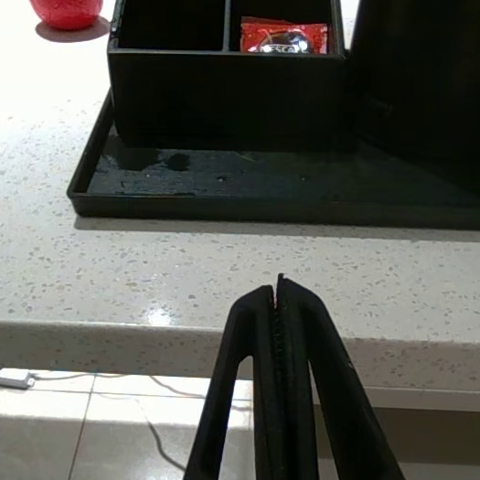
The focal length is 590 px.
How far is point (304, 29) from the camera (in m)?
0.434
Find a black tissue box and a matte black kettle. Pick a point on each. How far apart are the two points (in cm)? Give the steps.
Black tissue box: at (203, 96), depth: about 40.3 cm
Matte black kettle: at (447, 50), depth: about 37.1 cm
Gap in the image plane: about 15.8 cm
Depth gap = 40.3 - 37.1 = 3.2 cm
Straight-line distance = sqrt(gap in the image plane^2 + depth gap^2) = sqrt(15.8^2 + 3.2^2) = 16.1 cm
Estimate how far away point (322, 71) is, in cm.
39.0
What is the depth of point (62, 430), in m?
1.253
